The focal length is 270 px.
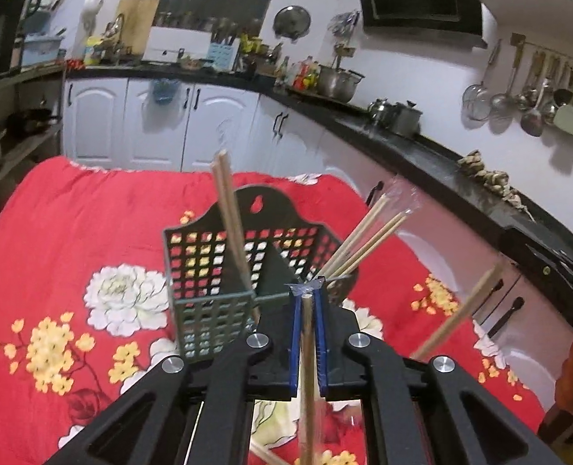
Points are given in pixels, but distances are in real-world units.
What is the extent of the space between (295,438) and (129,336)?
19.4 centimetres

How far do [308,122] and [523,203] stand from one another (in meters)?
0.900

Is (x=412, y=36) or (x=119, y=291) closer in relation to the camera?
(x=119, y=291)

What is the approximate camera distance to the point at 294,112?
1.123 meters

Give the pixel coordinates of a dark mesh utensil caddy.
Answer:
[212, 279]

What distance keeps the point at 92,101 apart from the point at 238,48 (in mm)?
1158

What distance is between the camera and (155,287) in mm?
298

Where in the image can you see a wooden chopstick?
(308, 406)

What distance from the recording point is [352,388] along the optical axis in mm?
67

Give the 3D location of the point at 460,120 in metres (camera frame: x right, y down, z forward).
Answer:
(0.750, -0.486, 0.926)

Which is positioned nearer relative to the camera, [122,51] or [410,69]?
[410,69]

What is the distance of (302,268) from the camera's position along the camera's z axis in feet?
1.082

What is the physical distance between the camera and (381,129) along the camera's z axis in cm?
104.9

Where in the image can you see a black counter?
(457,165)

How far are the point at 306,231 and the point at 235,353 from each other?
0.231m

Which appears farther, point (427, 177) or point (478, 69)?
point (478, 69)

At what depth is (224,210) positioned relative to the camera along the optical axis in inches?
8.14

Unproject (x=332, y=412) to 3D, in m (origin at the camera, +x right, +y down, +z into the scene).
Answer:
(0.044, 0.184, 0.228)

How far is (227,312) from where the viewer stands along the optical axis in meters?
0.208

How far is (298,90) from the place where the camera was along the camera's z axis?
4.060ft
